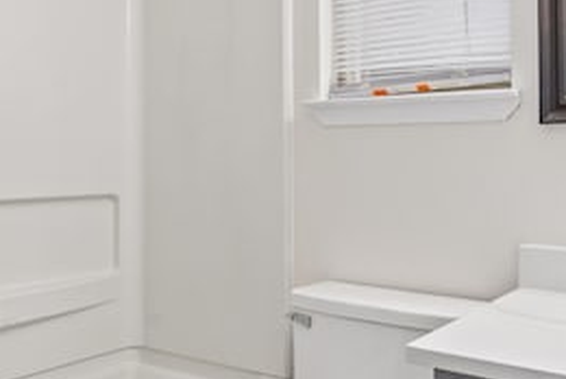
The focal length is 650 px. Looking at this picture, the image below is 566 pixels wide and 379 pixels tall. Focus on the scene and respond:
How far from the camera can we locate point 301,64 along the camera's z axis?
2010mm

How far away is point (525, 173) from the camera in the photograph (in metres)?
1.55

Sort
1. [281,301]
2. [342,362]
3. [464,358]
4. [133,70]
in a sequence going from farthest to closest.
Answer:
[133,70], [281,301], [342,362], [464,358]

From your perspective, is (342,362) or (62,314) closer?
(342,362)

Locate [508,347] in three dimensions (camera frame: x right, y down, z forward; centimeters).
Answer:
(39, 27, 110)

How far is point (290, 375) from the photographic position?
6.81 ft

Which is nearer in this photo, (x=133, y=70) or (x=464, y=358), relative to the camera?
(x=464, y=358)

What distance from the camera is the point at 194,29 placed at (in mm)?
2283

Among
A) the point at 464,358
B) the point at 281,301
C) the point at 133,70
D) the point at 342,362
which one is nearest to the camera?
the point at 464,358

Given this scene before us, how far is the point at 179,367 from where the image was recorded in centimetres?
236

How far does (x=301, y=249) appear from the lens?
2055mm

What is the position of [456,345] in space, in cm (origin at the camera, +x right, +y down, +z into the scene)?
(31, 27, 113)

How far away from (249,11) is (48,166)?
82 cm

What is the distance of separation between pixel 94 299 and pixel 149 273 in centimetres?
20

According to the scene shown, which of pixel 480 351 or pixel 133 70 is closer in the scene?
pixel 480 351

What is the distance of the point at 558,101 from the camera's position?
57.7 inches

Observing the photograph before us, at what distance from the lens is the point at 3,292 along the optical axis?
85.2 inches

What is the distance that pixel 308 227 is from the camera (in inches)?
80.1

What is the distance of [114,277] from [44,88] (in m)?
0.68

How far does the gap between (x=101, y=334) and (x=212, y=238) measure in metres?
0.52

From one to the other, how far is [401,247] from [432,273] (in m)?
0.12

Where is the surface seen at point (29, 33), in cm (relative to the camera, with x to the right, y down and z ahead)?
(-77, -50, 220)

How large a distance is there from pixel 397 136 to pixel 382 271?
0.39 metres
